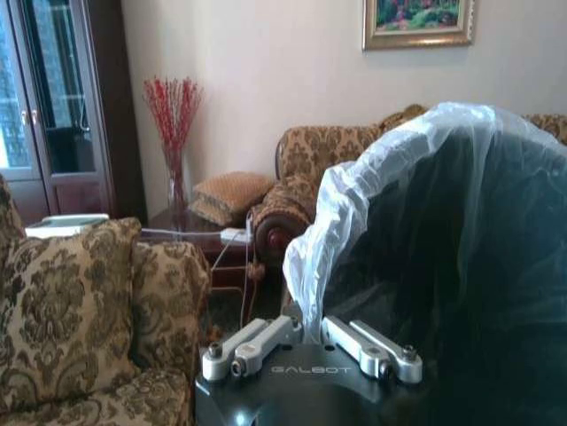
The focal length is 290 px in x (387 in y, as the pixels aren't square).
**Question:** Estimate the distance between the camera and the spot at pixel 164,138. Use m. No need to be exact.
**Answer:** 2.1 m

**Question:** For this image, determine the depth of the spot at pixel 511,284. Use m. No need to be exact.
**Answer:** 0.2 m

**Question:** From the camera's point of view, which is nearer: the spot at pixel 67,173 or the spot at pixel 462,256?
**Answer:** the spot at pixel 462,256

